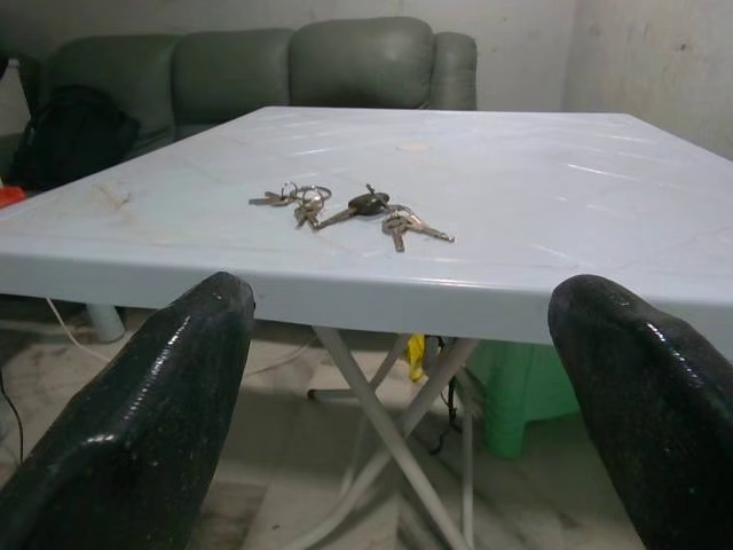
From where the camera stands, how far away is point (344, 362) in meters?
0.594

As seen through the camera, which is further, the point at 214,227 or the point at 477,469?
the point at 477,469

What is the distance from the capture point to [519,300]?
0.306 metres

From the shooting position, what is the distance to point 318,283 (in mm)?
331

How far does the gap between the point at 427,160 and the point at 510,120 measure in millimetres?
324

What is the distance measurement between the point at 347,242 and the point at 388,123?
522mm

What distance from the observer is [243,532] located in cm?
88.6

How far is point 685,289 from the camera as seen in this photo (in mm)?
293

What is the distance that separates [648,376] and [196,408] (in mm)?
68

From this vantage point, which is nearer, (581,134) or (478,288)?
(478,288)

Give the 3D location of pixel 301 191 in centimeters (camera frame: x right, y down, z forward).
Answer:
(-6.7, -7.9, 48.7)

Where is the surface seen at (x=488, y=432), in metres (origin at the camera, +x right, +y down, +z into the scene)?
(0.272, 0.366, 1.032)

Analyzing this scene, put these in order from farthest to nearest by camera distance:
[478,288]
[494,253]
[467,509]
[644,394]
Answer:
[467,509] > [494,253] > [478,288] > [644,394]

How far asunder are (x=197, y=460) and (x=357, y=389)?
548mm

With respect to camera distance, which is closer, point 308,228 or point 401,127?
point 308,228

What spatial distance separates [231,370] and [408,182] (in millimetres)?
440

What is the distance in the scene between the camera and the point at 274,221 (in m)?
0.417

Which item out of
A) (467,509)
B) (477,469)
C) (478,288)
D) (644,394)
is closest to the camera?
(644,394)

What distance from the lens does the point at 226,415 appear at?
82mm

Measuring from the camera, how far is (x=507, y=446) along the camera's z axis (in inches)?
39.63

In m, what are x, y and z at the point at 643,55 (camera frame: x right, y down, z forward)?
(0.636, -0.486, 1.068)

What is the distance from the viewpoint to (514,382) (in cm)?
94.8

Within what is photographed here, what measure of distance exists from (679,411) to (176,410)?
69mm
